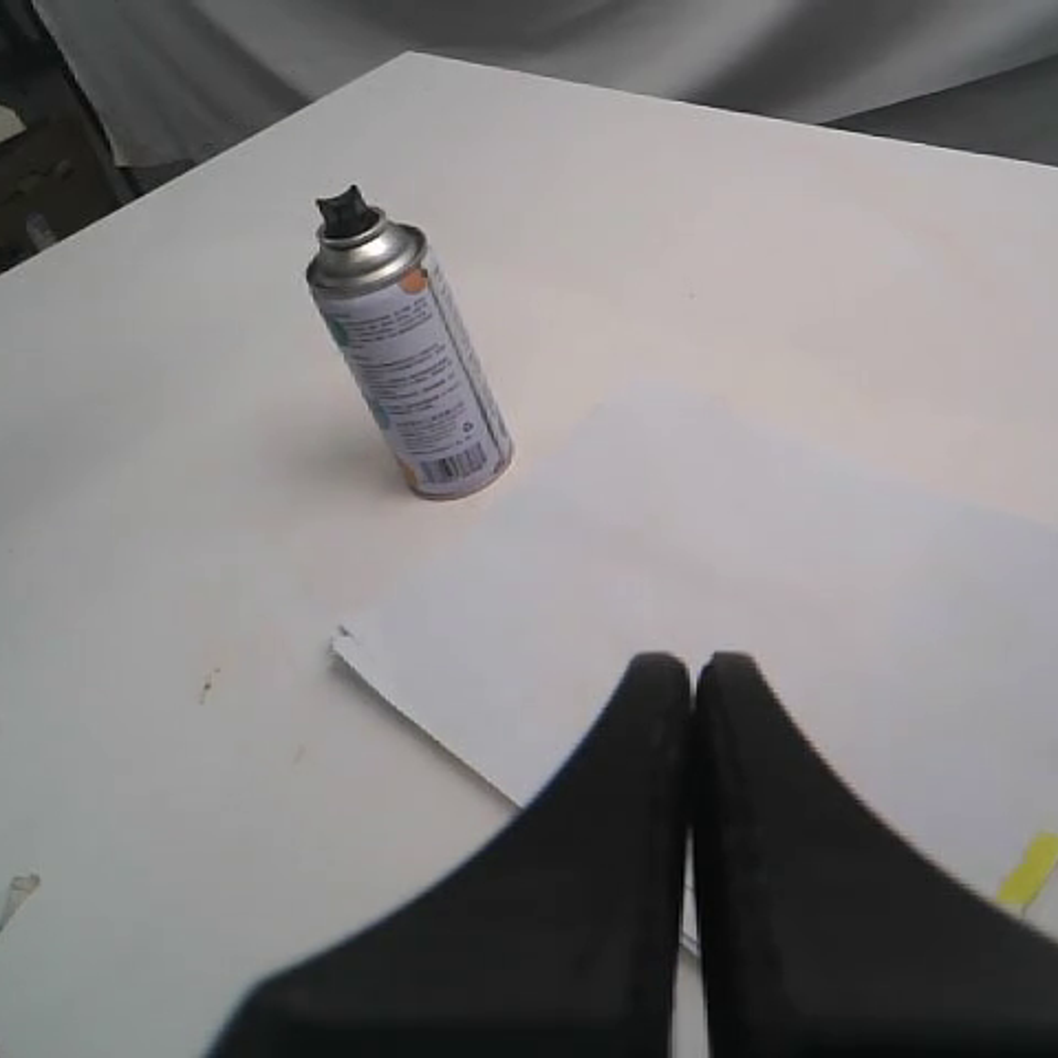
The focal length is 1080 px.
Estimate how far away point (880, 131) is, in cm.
109.2
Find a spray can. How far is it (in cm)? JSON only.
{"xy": [378, 285], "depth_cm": 48.2}
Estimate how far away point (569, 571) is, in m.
0.52
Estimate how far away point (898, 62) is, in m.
1.03
